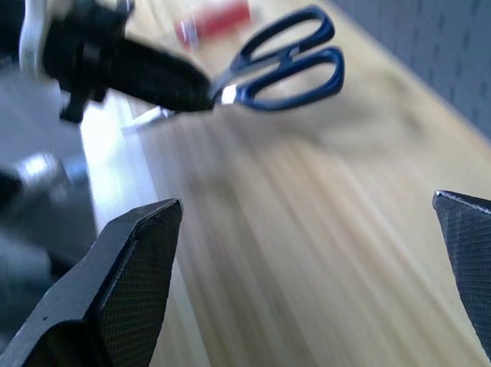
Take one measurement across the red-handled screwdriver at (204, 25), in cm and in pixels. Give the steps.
True size ≈ 8.8 cm
Edges: (178, 37), (249, 7)
Size in pixels = √((249 - 178)² + (37 - 7)²) = 77 px
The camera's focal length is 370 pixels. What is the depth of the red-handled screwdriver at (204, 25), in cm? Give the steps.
Distance from the camera = focal length · true size / size in pixels = 370 · 8.8 / 77 = 42.3 cm
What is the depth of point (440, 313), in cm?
20.1
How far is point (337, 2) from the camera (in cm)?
37.6
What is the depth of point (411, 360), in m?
0.192
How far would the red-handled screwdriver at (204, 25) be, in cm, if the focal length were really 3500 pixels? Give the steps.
Distance from the camera = focal length · true size / size in pixels = 3500 · 8.8 / 77 = 400.0 cm
